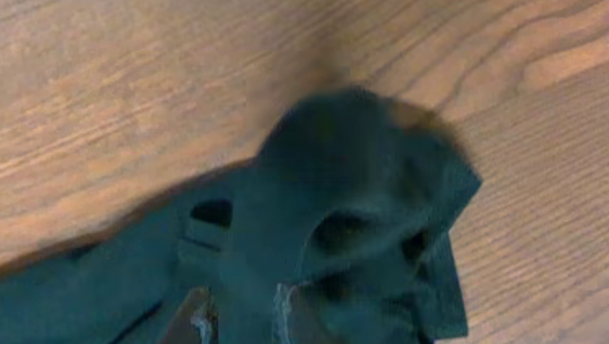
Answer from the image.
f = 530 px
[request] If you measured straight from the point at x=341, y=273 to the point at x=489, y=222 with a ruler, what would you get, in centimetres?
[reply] It's about 9.9 cm.
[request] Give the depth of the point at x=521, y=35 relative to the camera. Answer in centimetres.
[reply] Depth: 36.0 cm.
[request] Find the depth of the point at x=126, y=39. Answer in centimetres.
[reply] Around 37.1 cm.
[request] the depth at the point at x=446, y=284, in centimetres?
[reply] 34.2 cm.
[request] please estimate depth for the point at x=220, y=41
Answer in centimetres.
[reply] About 36.8 cm.
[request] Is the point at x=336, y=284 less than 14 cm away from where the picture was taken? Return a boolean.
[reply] false
